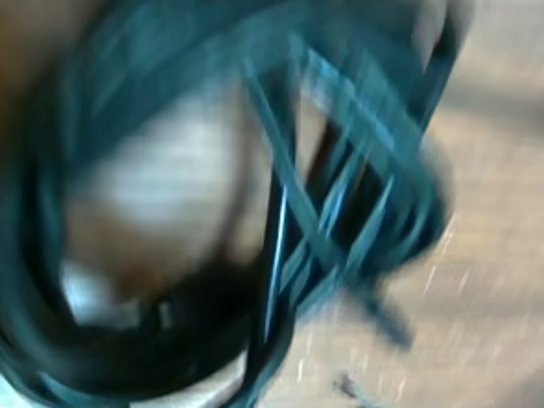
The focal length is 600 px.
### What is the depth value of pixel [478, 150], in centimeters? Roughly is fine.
17 centimeters.

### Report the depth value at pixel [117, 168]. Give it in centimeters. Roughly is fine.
13 centimeters.

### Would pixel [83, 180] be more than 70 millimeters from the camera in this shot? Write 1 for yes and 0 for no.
1

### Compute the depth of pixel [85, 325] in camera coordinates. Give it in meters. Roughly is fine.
0.15 meters.

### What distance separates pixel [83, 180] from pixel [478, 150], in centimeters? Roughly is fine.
11 centimeters.

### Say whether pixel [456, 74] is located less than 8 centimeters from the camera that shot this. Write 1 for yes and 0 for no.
0

